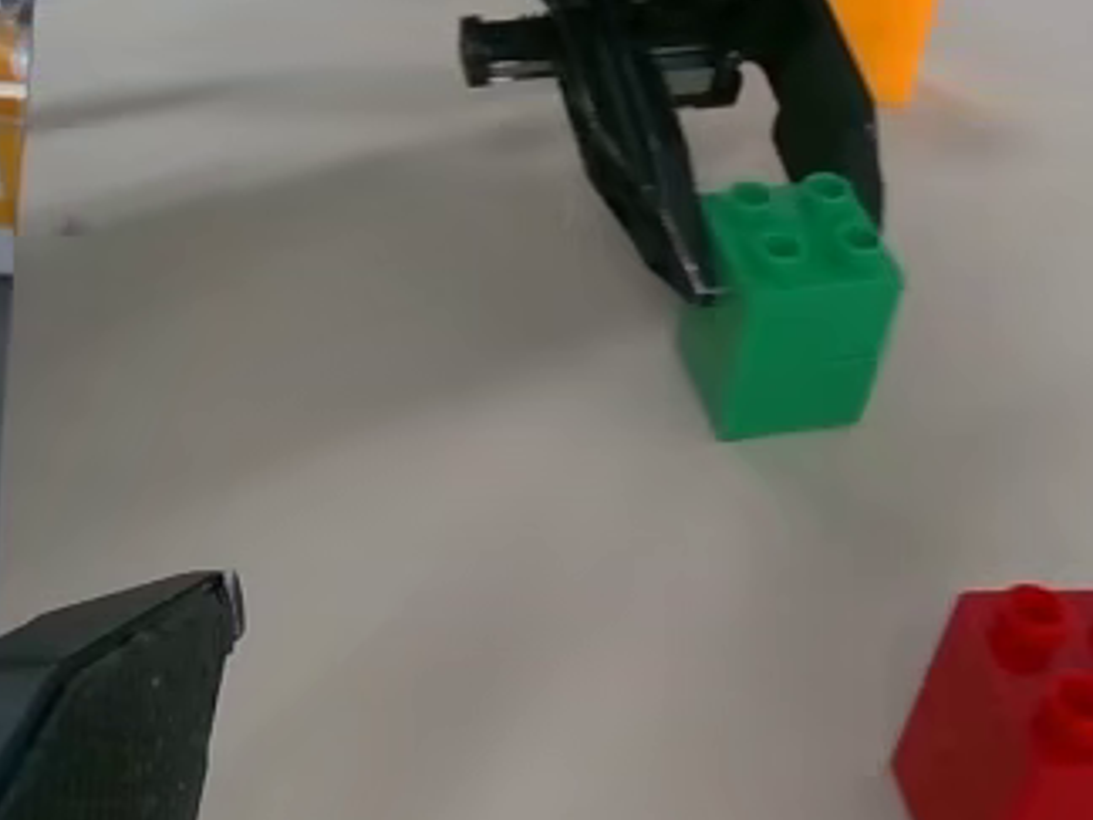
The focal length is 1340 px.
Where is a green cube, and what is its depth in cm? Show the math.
Position in the image: (791, 305)
Edge pixels: (779, 183), (802, 432)
Size in pixels = sqrt((802 - 779)^2 + (432 - 183)^2) = 250 px
Actual size ≈ 4.8 cm
Depth = focal length * actual size / size in pixels = 1340 * 4.8 / 250 = 25.7 cm
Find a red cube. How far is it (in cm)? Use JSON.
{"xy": [1054, 747], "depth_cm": 16.4}
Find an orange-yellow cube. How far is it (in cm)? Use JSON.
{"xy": [895, 15], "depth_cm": 37.4}
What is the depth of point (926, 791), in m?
0.19
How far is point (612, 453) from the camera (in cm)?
25.6
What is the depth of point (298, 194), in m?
0.32
